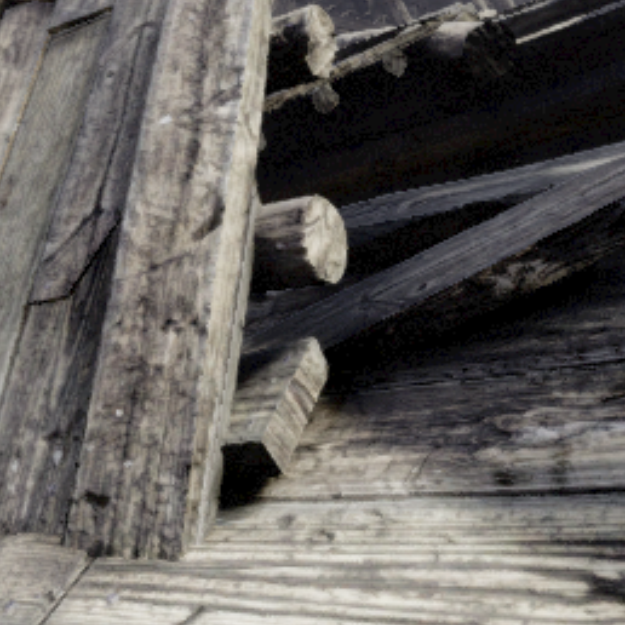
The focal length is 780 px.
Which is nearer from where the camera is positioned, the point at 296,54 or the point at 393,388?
the point at 393,388

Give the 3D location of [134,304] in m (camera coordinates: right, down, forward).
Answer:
(-0.48, -0.03, 2.07)

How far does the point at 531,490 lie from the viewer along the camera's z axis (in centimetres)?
155

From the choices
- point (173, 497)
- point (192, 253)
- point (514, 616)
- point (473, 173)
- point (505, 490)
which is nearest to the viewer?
point (514, 616)

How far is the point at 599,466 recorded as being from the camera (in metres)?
1.55

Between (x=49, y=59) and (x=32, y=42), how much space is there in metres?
0.19

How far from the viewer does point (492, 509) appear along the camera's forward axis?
5.08 ft

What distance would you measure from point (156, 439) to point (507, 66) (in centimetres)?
484

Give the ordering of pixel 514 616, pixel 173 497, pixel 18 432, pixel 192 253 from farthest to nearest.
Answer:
pixel 18 432 → pixel 192 253 → pixel 173 497 → pixel 514 616

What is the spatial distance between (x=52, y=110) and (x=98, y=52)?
11.3 inches

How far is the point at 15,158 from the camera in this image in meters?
2.78

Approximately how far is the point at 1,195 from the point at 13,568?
4.45 ft

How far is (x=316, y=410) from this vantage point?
6.93 feet

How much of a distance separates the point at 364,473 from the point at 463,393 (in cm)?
32

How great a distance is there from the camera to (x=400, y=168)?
22.9ft

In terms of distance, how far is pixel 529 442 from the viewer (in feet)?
5.52

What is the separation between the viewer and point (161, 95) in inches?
90.7

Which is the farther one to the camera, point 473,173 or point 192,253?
point 473,173

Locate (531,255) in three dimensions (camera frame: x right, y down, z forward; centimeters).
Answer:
(54, -16, 201)

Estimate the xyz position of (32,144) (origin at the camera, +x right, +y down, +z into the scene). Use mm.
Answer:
(-1055, -632, 2763)

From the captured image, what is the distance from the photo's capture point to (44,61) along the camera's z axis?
9.76ft

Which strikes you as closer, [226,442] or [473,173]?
[226,442]

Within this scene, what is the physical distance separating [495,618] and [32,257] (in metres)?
1.76
